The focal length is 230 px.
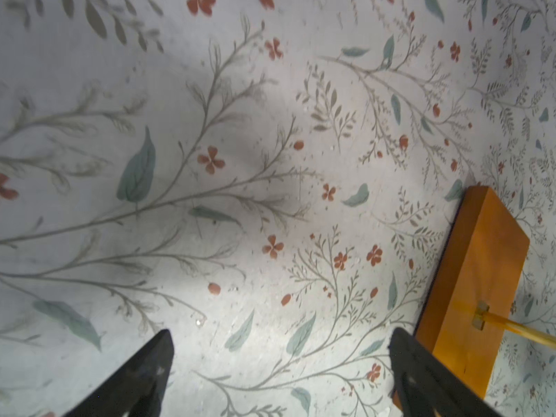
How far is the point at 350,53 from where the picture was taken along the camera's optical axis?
165 mm

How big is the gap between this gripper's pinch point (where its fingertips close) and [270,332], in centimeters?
6.4

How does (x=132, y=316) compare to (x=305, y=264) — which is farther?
(x=305, y=264)

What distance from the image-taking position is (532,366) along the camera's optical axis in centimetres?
34.7

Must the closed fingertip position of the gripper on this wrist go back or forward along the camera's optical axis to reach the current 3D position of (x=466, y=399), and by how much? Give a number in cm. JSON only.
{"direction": "back", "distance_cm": 3.4}

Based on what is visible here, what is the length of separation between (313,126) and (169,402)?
176mm

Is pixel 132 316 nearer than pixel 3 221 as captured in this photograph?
No

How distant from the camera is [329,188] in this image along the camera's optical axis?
16.6cm

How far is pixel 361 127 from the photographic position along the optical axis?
6.85 inches

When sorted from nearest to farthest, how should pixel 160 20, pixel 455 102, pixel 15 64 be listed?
pixel 15 64 < pixel 160 20 < pixel 455 102

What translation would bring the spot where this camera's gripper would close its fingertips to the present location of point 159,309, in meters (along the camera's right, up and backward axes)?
(-0.063, 0.001, -0.029)

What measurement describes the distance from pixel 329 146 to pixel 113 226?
13.4 cm

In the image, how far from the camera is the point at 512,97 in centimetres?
27.0

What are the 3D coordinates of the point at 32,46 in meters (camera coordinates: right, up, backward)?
(-0.100, 0.062, -0.096)

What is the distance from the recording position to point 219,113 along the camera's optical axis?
0.426 feet

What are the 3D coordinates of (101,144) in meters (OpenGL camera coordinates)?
(-0.081, 0.028, -0.108)

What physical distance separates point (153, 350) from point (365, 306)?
0.522 ft

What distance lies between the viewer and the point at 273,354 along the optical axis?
155mm

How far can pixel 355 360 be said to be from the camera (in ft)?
0.616

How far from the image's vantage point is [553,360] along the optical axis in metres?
0.382

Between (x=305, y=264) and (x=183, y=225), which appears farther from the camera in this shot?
(x=305, y=264)

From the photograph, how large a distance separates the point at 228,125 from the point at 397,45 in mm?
152

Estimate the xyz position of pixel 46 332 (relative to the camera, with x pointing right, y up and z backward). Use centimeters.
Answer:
(-10.3, -5.2, -10.5)

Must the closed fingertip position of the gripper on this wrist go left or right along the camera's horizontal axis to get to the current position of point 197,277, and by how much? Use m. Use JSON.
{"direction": "left", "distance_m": 0.046}

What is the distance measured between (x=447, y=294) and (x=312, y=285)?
137 millimetres

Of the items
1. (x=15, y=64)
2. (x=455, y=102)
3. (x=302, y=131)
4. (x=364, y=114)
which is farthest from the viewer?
(x=455, y=102)

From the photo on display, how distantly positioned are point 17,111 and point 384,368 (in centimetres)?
28.2
